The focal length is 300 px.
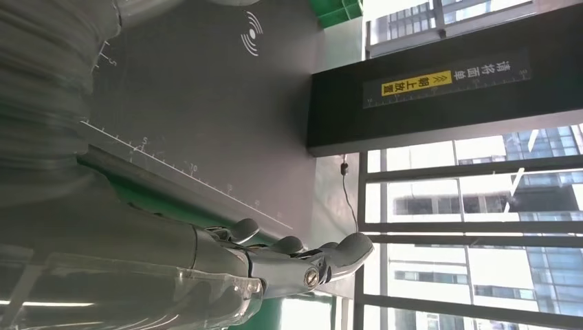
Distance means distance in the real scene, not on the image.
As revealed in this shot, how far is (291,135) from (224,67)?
14.6 cm

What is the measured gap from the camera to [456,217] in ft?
8.982

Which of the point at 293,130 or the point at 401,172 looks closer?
the point at 293,130

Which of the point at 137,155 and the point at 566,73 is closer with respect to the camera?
the point at 137,155

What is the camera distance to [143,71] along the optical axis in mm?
220

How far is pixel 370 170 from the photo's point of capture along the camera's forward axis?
3319 mm

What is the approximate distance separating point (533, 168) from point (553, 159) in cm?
16.4

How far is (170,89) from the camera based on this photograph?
24.1 cm

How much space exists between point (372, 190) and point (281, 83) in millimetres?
2991

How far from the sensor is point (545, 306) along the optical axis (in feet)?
7.318

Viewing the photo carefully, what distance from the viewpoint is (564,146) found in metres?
2.528

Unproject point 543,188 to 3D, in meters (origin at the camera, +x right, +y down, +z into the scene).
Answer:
(2.150, 0.169, 2.490)

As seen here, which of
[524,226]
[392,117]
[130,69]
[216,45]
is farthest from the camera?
[524,226]

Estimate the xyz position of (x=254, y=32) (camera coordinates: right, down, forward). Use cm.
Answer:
(-4.4, -16.7, 36.2)

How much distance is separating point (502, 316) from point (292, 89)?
2820 millimetres

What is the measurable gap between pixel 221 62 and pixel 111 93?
128 millimetres

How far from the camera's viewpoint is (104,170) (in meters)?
0.194

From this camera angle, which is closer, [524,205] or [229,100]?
[229,100]

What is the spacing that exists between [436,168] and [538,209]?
866 mm

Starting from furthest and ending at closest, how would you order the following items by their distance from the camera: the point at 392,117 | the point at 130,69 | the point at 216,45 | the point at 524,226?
1. the point at 524,226
2. the point at 392,117
3. the point at 216,45
4. the point at 130,69

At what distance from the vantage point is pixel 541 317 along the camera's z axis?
221.3cm

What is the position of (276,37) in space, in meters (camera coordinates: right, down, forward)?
(-0.019, -0.183, 0.411)

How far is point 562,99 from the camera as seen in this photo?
32.1 cm
